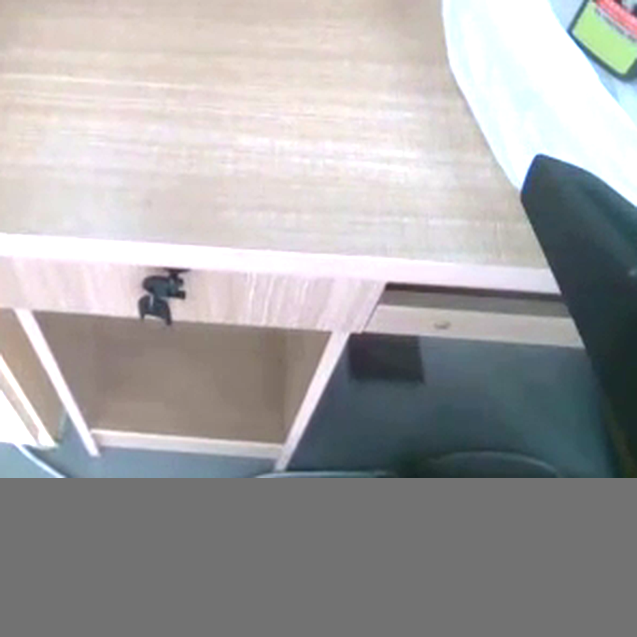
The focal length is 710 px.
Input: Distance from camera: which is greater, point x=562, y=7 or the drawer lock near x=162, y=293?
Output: Of the two, point x=562, y=7 and the drawer lock near x=162, y=293, the farther is point x=562, y=7.
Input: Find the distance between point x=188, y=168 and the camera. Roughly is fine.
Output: Point x=188, y=168 has a depth from the camera of 44 centimeters.
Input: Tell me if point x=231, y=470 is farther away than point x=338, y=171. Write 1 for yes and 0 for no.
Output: 1
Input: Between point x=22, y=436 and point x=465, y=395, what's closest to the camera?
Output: For point x=22, y=436 versus point x=465, y=395, closer to the camera is point x=22, y=436.
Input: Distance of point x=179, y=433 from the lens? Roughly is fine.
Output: The depth of point x=179, y=433 is 91 centimeters.
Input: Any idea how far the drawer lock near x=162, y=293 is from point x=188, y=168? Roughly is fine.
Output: Measured point to point, the drawer lock near x=162, y=293 and point x=188, y=168 are 8 centimeters apart.
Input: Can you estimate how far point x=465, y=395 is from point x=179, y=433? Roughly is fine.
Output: The 3D distance between point x=179, y=433 and point x=465, y=395 comes to 46 centimeters.
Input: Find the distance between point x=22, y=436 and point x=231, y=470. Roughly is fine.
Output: Taking depth into account, point x=22, y=436 and point x=231, y=470 are 30 centimeters apart.
